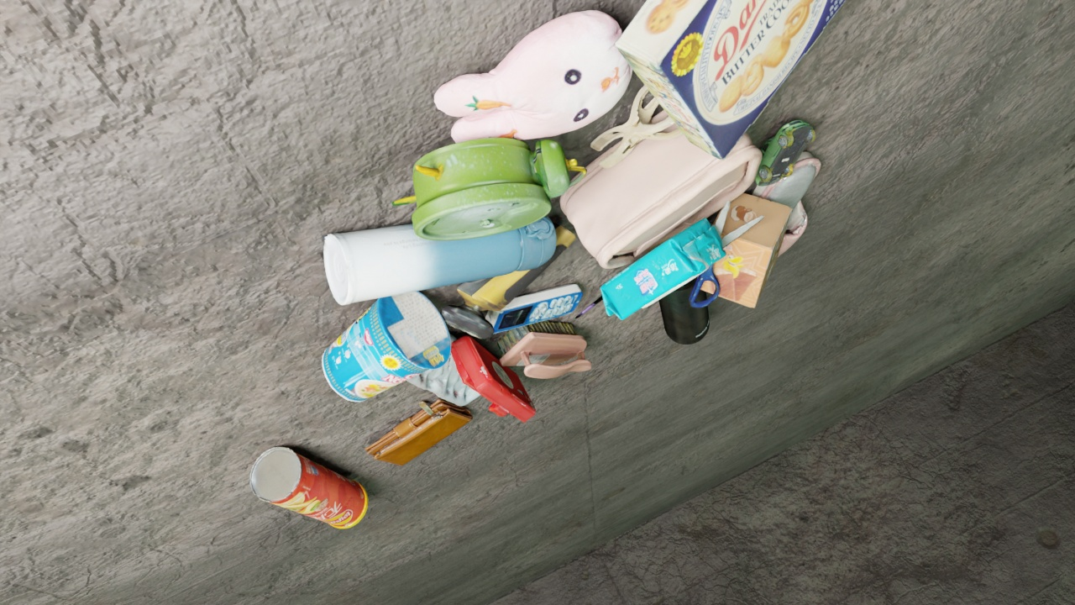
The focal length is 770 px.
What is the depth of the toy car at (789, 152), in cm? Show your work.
Edge pixels: (803, 120), (759, 185)
Actual span across the view: about 9.1 cm
Apparent span = sqrt((803 - 759)^2 + (185 - 120)^2) = 78 px
Depth = focal length * actual span / apparent span = 770 * 9.1 / 78 = 89.8 cm
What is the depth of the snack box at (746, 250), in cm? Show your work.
Edge pixels: (764, 198), (730, 300)
Actual span across the view: about 13.1 cm
Apparent span = sqrt((764 - 730)^2 + (300 - 198)^2) = 108 px
Depth = focal length * actual span / apparent span = 770 * 13.1 / 108 = 93.4 cm
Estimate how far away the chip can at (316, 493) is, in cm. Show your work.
Edge pixels: (254, 463), (363, 518)
Actual span across the view: about 16.6 cm
Apparent span = sqrt((363 - 254)^2 + (518 - 463)^2) = 122 px
Depth = focal length * actual span / apparent span = 770 * 16.6 / 122 = 104.8 cm
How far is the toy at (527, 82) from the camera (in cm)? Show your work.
Edge pixels: (451, 134), (622, 32)
Actual span across the view: about 15.8 cm
Apparent span = sqrt((622 - 451)^2 + (134 - 32)^2) = 199 px
Depth = focal length * actual span / apparent span = 770 * 15.8 / 199 = 61.1 cm
